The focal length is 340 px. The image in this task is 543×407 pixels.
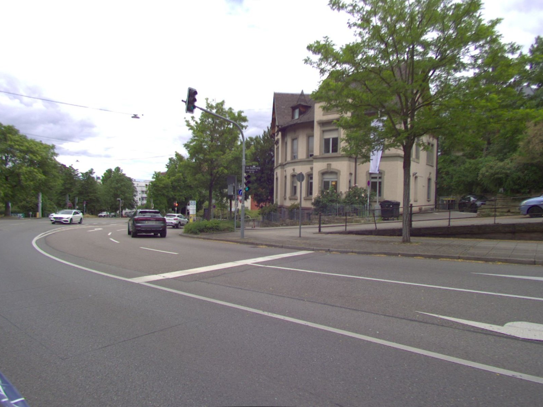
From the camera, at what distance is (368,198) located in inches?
1046

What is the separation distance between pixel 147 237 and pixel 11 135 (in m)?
36.3

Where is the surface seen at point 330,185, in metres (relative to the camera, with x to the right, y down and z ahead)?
(5.01, -1.54, 29.36)

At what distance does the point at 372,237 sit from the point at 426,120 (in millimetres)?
5152

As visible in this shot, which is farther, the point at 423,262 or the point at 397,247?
the point at 397,247

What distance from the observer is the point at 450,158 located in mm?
44365

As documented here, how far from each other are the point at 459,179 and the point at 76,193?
206 feet

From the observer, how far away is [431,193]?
36.4 metres

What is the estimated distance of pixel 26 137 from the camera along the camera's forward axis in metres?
43.9

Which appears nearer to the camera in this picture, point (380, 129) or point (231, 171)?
point (380, 129)

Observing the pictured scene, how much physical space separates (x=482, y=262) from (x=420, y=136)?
6.25 m

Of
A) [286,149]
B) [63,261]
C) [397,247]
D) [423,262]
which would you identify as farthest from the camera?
[286,149]

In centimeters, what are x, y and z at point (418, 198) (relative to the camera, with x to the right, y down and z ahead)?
(1355, -42, 3183)

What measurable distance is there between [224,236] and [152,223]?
424cm

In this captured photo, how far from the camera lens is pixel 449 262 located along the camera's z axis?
29.1ft

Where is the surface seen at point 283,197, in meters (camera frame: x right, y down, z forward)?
(1.27, -0.62, 37.31)

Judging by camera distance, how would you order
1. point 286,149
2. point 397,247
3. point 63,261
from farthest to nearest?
1. point 286,149
2. point 397,247
3. point 63,261

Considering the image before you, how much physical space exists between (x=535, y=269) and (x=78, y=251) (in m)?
14.2

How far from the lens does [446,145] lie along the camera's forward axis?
12.4 meters

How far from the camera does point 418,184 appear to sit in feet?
104

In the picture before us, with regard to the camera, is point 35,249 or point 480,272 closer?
point 480,272

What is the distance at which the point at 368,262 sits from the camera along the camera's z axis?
9.46 metres

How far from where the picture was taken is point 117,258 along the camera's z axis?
10.7 meters
